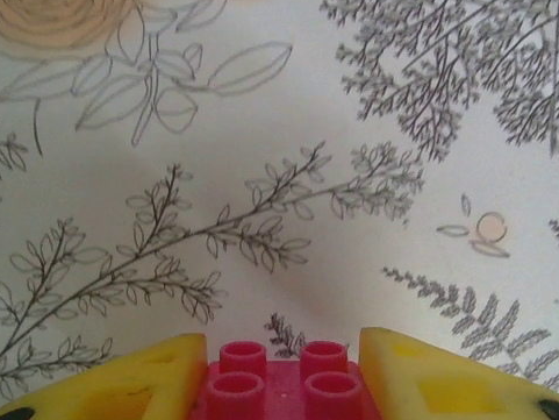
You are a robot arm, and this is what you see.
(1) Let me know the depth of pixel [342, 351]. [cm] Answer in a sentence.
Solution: The distance from the camera to pixel [342, 351] is 9.0 cm.
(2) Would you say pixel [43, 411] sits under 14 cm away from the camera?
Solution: Yes.
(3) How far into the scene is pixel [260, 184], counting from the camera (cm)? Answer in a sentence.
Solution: Seen from the camera, pixel [260, 184] lies at a depth of 10.2 cm.
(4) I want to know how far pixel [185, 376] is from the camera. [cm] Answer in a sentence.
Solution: From the lens, pixel [185, 376] is about 7.7 cm away.
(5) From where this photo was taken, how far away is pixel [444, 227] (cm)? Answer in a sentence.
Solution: The photo places pixel [444, 227] at a depth of 10.7 cm.
